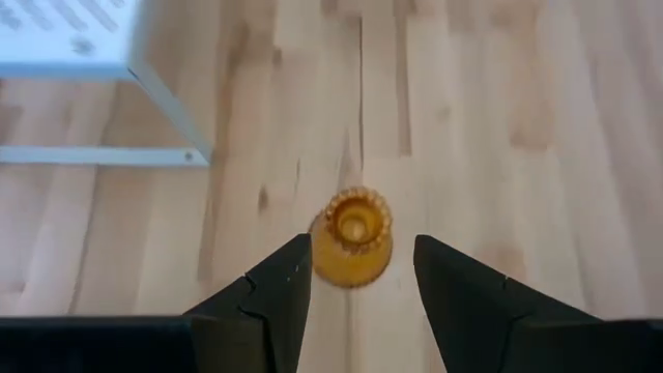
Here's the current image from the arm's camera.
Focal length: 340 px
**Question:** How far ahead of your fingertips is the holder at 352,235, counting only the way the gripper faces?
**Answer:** 2.9 inches in the pointing direction.

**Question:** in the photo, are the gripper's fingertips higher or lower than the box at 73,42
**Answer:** The gripper's fingertips are lower in the photo.

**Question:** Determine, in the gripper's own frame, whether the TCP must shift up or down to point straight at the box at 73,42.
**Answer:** Move the gripper up.

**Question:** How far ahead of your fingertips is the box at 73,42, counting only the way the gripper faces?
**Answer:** 3.4 inches in the pointing direction.

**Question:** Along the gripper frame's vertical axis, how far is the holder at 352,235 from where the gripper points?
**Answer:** Move the gripper 1.3 inches down.

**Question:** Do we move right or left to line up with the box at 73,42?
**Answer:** For the box at 73,42, it's left.

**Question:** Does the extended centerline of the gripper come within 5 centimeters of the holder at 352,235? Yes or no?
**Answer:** Yes

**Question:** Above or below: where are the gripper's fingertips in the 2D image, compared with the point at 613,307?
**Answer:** In the 2D image, the gripper's fingertips are above the point at 613,307.

